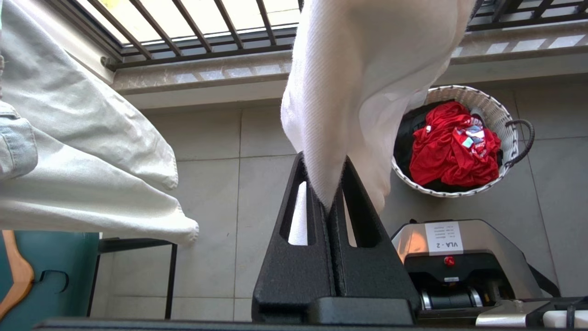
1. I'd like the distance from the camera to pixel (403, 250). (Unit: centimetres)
roughly 106.4 cm
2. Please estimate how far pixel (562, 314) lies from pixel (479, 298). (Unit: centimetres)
roughly 77.2 cm
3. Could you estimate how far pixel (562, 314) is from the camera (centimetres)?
roughly 36.3 cm
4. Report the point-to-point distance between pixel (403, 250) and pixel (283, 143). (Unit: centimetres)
roughly 80.5 cm
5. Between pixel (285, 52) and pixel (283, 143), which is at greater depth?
pixel (283, 143)
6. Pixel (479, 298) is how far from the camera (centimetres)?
roughly 102.2 cm
